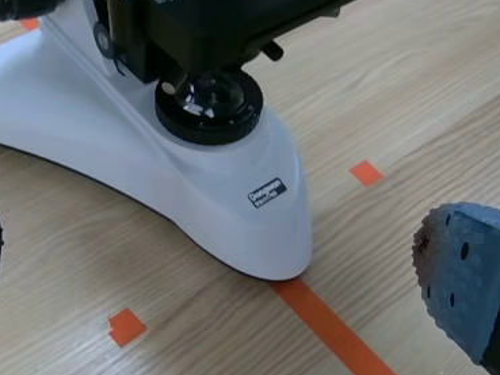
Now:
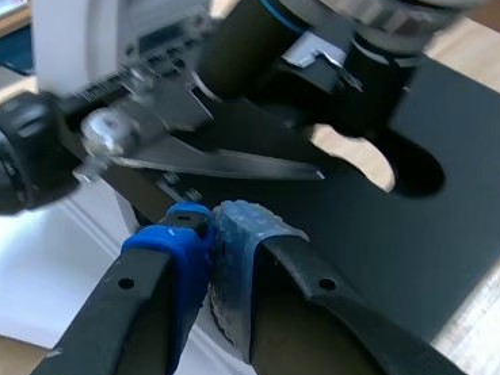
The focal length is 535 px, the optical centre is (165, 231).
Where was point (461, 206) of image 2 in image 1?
out of view
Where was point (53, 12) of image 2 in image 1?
out of view
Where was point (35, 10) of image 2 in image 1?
out of view
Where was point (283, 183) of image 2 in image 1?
out of view
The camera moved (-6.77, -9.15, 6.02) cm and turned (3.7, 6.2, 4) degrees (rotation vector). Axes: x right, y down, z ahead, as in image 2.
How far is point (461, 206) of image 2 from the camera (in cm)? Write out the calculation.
In image 1: out of view, so can't triangulate
Estimated depth ≈ 16.4 cm
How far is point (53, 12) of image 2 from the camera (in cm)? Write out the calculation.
In image 1: out of view, so can't triangulate
Estimated depth ≈ 21.7 cm
